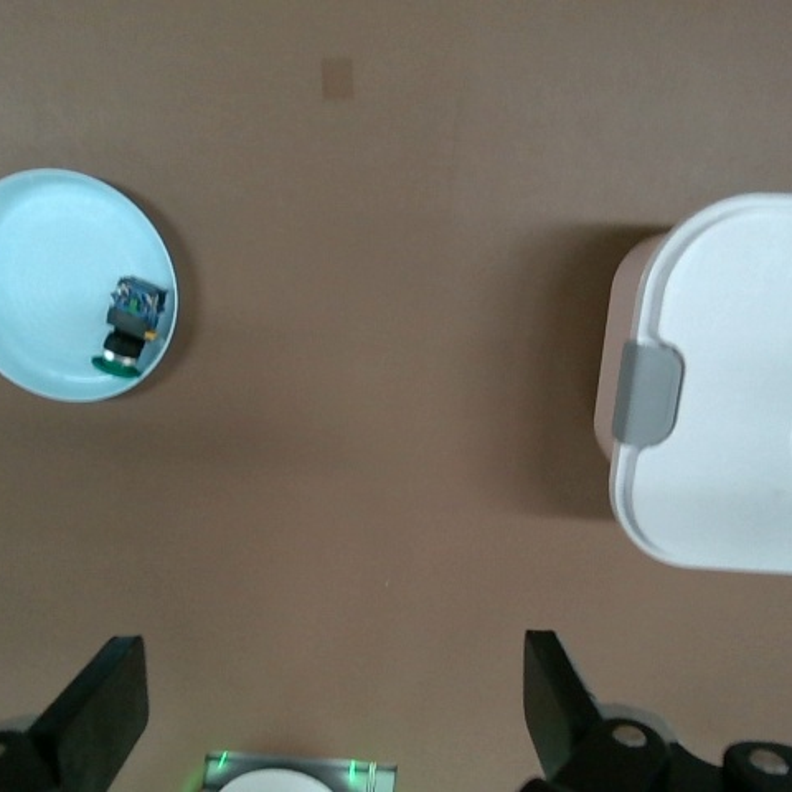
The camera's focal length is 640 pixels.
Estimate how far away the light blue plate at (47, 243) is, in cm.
51.5
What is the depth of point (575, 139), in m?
0.489
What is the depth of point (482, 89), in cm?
48.1
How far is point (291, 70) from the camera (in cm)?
48.0
